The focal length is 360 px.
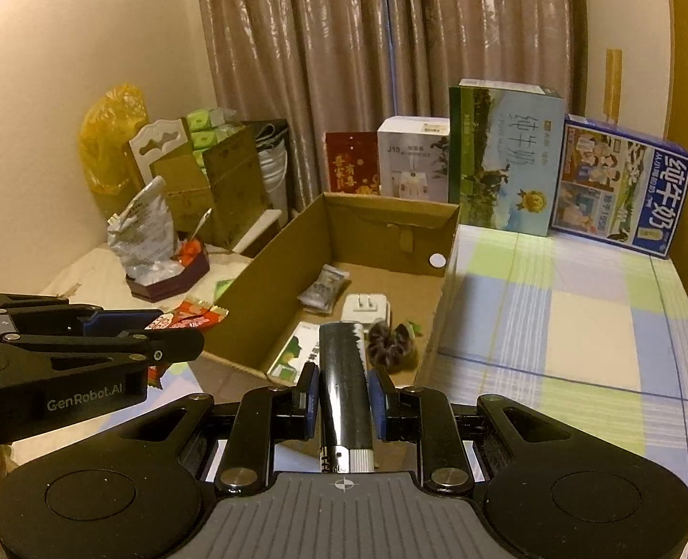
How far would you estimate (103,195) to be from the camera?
53.04 inches

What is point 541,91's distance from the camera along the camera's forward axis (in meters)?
0.495

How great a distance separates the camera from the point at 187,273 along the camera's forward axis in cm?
107.2

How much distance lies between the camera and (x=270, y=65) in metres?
1.547

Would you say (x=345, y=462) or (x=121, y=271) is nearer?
(x=345, y=462)

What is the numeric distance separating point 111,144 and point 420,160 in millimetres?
1283

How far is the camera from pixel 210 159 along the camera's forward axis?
3.770 ft

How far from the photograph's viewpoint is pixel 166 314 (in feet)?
0.650

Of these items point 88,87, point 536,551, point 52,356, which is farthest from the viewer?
point 88,87

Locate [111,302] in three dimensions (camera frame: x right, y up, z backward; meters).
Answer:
(-0.814, -0.077, -1.066)

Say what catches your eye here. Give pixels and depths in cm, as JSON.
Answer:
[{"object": "green-and-white card", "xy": [293, 351], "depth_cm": 41.8}, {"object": "packet", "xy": [191, 318], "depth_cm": 19.7}, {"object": "silver lighter", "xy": [344, 387], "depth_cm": 13.4}, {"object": "dark hair scrunchie", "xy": [388, 349], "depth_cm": 40.8}]

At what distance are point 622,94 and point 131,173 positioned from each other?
1769 mm

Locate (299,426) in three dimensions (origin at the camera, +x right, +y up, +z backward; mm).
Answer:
(-12, -40, -91)

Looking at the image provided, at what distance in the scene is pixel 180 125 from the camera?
1.425 m

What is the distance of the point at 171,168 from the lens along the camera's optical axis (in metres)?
1.153

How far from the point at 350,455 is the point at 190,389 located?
1.244 feet

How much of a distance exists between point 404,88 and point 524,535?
5.202 ft

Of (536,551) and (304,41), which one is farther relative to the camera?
(304,41)
